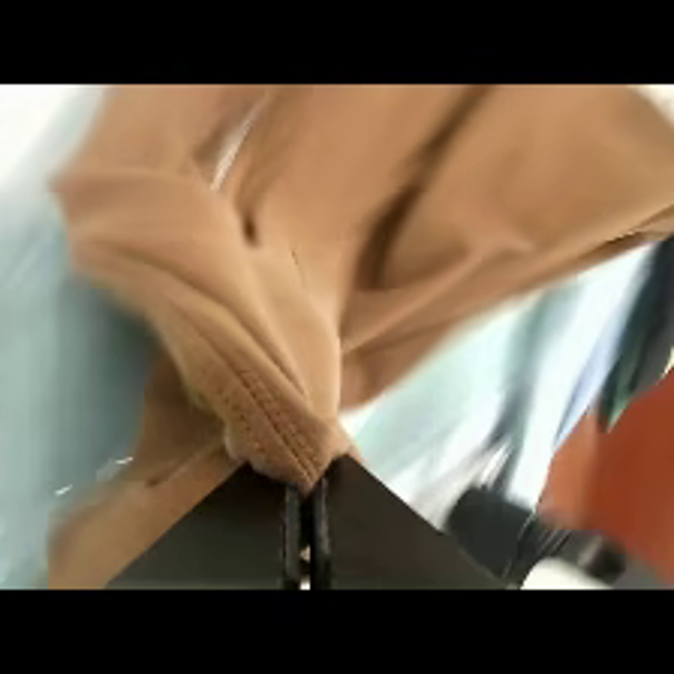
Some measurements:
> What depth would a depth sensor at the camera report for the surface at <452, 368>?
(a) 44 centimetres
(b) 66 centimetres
(b)
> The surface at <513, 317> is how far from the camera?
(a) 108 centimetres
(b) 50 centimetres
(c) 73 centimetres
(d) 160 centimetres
(c)
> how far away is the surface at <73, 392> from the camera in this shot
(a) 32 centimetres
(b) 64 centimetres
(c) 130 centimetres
(a)
